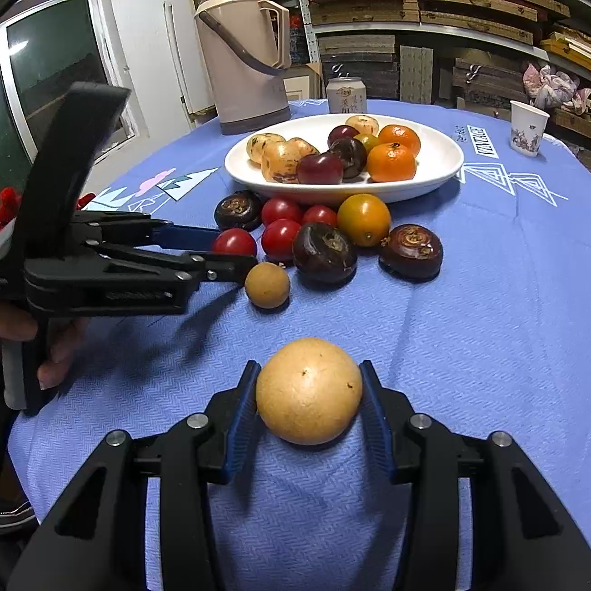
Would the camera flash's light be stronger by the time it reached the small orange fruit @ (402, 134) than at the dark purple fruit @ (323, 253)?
no

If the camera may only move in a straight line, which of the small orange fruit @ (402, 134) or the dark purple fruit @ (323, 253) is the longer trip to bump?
the small orange fruit

